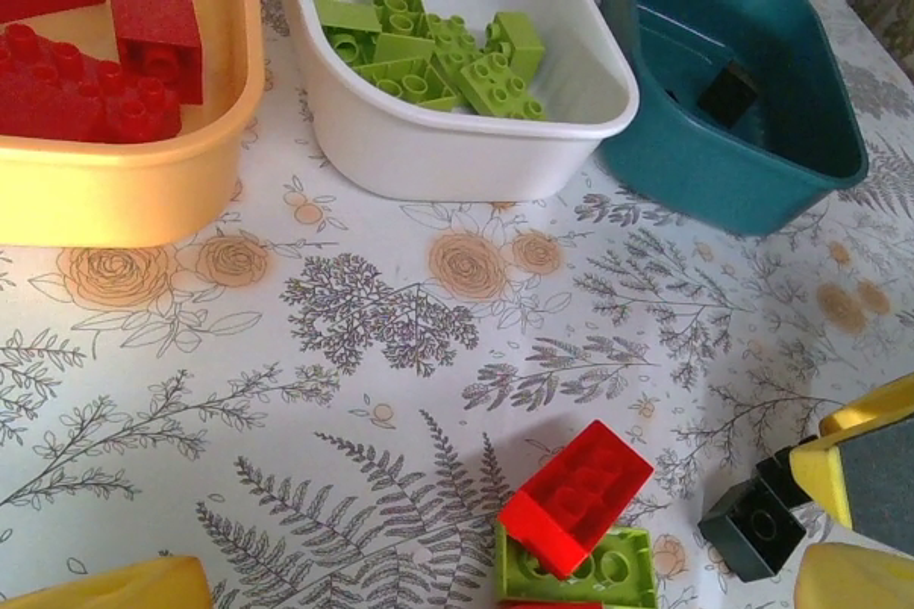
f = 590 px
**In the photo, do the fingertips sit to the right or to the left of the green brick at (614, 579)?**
left

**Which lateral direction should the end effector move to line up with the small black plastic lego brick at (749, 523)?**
right

